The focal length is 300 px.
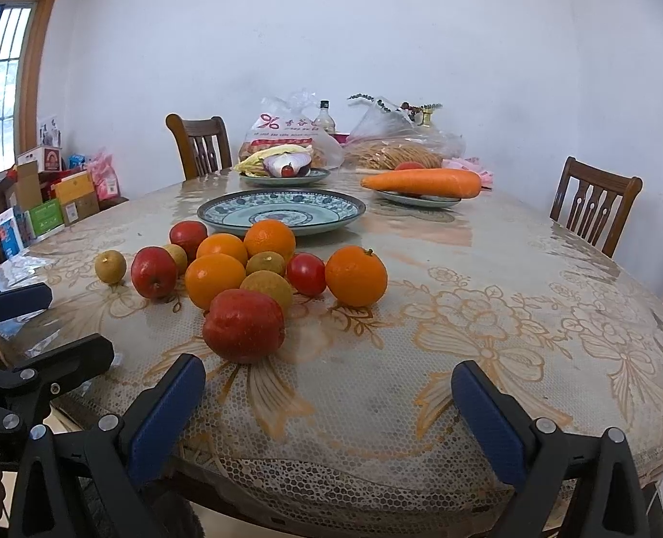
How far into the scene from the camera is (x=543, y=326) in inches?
5.94

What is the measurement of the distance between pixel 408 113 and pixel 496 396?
1290mm

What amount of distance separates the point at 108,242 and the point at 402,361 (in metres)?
0.308

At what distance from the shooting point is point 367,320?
0.517 feet

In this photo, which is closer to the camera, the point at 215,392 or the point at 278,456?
the point at 278,456

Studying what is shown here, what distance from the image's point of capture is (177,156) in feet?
4.490

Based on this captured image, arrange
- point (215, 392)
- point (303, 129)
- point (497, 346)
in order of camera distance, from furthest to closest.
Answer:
point (303, 129)
point (497, 346)
point (215, 392)

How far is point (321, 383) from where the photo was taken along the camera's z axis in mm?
115

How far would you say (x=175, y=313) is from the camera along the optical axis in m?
0.152

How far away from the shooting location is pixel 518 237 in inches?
12.67

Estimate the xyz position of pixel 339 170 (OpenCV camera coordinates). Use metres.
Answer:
(0.020, -0.257, 0.742)

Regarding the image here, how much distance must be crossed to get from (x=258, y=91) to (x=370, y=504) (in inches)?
58.92

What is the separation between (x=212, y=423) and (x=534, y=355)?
157 mm

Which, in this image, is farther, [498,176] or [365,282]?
[498,176]

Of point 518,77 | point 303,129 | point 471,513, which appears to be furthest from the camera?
point 518,77

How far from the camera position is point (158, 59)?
3.670ft

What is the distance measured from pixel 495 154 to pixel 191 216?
4.472 ft

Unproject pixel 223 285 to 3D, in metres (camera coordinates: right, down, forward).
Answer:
(-0.054, 0.008, 0.142)

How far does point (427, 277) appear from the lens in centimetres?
20.7

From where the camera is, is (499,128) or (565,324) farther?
(499,128)

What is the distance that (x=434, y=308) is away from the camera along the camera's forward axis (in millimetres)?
169

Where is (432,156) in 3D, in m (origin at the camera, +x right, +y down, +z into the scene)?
(0.285, -0.321, 0.766)

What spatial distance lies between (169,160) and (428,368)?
169.2 centimetres
